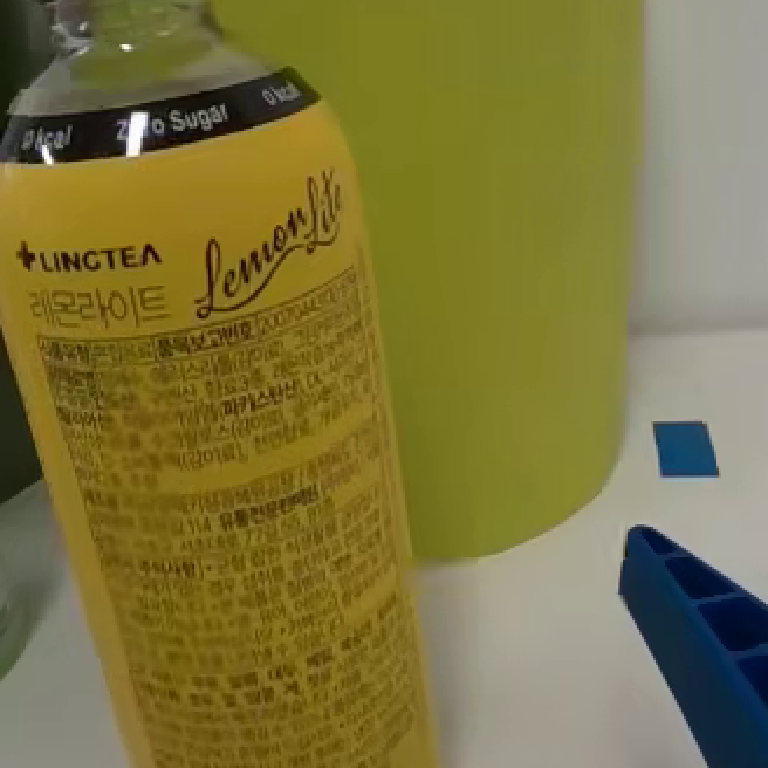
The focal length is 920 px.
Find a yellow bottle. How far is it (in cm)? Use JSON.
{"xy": [209, 436], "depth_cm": 13.4}
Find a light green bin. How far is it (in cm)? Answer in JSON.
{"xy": [478, 111], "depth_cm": 23.5}
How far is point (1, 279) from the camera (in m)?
0.137
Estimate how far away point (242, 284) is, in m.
0.129
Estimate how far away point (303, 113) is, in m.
0.136
